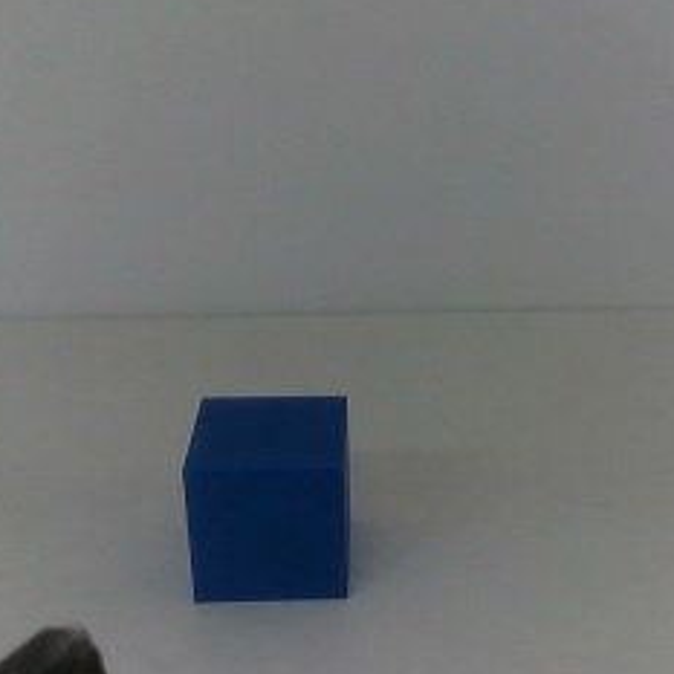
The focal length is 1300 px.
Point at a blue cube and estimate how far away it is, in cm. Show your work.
Location: (264, 458)
Endpoints: (266, 397), (266, 600)
Size in the image = 600 - 397 = 203 px
Actual size ≈ 7.0 cm
Distance from the camera = focal length · actual size / size in the image = 1300 · 7.0 / 203 = 44.8 cm
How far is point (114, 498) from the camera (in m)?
0.489
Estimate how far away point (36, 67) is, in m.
0.605
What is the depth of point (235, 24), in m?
0.600
